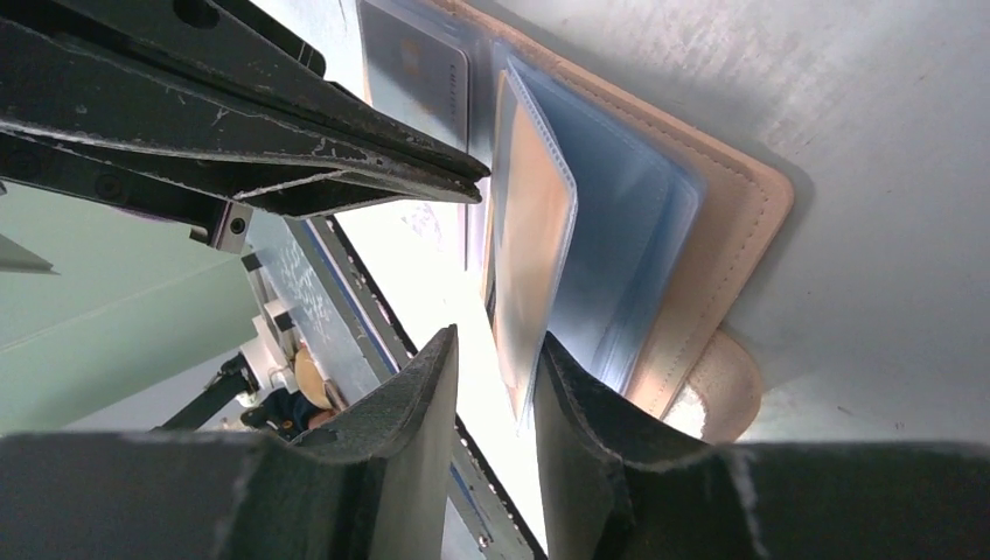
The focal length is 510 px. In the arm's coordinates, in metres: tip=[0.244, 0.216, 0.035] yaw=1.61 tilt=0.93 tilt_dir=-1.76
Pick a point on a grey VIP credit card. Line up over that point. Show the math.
Grey VIP credit card: pixel (417, 67)
Spot straight below the gripper: (512, 326)
Offset right in the picture ~ -0.063 m
Offset up in the picture ~ 0.059 m
Picture right, in the arm's axes = (cos(yaw), sin(yaw)) = (cos(1.61), sin(1.61)) = (-0.039, 0.999)
Picture up, in the arm's axes = (-sin(yaw), cos(yaw)) = (-0.999, -0.039)
Move = offset right * picture right + offset up * picture up = -0.063 * (-0.039, 0.999) + 0.059 * (-0.999, -0.039) = (-0.056, -0.065) m
Goal = tip + move = (0.244, 0.216) + (-0.056, -0.065) = (0.188, 0.151) m
Length of the move = sqrt((-0.056)**2 + (-0.065)**2) = 0.086 m
Lined up before moving (within 0.02 m)? 0.086 >= 0.02, so no
